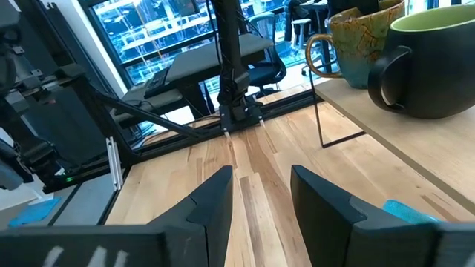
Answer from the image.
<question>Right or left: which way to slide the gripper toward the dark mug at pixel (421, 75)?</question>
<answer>right</answer>
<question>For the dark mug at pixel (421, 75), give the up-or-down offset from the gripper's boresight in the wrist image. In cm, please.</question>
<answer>up by 2.6 centimetres</answer>
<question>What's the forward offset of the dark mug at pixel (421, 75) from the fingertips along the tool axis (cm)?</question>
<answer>15.7 centimetres</answer>
